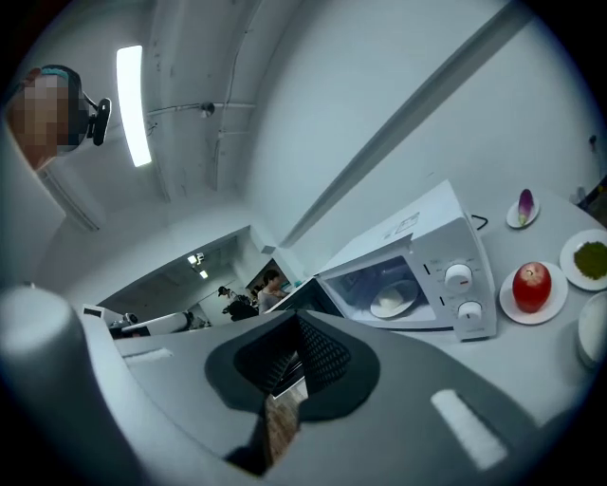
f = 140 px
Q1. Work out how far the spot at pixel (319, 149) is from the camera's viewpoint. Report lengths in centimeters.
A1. The depth is 123.1 centimeters.

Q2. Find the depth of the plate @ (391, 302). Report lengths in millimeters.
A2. 337 millimeters, roughly.

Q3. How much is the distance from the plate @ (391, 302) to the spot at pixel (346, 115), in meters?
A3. I get 1.314 meters.

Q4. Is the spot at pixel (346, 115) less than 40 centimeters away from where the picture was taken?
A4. No.

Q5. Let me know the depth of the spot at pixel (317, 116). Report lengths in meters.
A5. Depth: 1.070 meters.

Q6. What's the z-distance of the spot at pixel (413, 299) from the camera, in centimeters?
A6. Roughly 29.6 centimeters.

